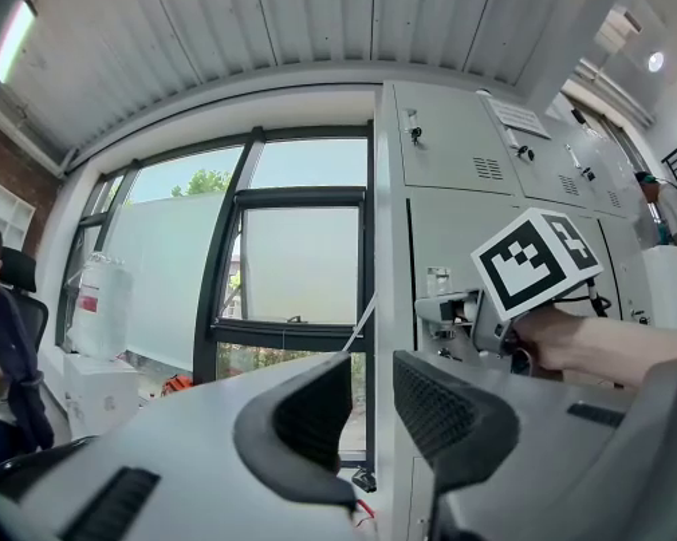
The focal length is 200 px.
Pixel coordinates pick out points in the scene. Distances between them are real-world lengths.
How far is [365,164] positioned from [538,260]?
4.633 feet

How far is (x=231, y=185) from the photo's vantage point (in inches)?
48.85

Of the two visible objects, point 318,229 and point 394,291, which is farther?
point 318,229

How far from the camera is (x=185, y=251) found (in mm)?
1279

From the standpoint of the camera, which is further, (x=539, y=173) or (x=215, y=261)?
(x=215, y=261)

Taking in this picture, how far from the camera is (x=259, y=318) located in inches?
49.87

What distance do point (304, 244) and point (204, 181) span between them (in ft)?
3.498

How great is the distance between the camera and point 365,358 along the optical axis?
0.937m

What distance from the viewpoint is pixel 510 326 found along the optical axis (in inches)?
4.66

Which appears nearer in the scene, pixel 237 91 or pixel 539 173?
pixel 539 173

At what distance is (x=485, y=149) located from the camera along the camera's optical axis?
36.1cm

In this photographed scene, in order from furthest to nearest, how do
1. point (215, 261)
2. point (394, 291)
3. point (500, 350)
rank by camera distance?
point (215, 261)
point (394, 291)
point (500, 350)

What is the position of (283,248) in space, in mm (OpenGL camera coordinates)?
(-348, 136, -1274)

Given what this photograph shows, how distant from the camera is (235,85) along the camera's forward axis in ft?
3.613

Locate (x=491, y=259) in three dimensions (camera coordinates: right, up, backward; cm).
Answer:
(12.4, 0.8, -13.6)

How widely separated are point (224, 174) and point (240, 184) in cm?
33.7

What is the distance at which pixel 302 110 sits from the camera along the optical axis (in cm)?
124.7

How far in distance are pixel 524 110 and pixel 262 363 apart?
166.3 centimetres

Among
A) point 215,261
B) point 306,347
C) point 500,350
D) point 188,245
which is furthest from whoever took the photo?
point 188,245

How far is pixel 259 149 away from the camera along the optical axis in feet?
4.660

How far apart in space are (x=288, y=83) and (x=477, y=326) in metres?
1.744

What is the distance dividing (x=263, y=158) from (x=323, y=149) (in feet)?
1.595

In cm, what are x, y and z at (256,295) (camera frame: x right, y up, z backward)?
(-52.1, -16.0, -128.0)
